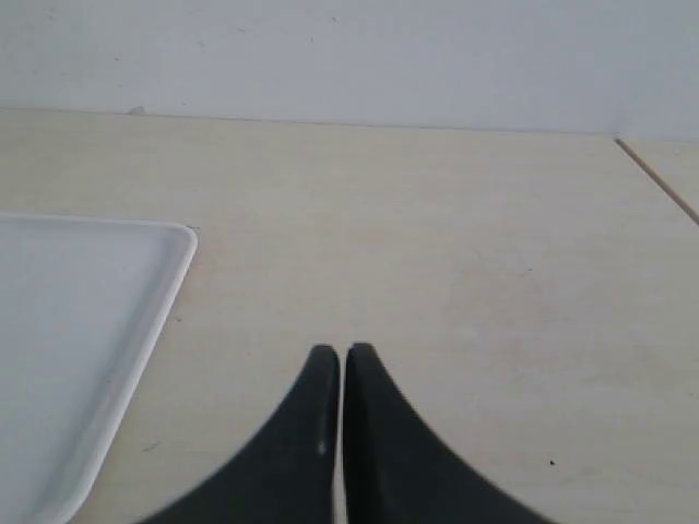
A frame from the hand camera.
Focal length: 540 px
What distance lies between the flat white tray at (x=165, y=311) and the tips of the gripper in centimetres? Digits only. 28.0
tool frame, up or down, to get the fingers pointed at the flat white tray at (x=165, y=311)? down
